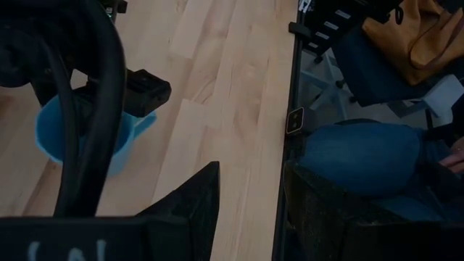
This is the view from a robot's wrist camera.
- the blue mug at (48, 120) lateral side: Left.
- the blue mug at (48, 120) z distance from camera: 23 cm.
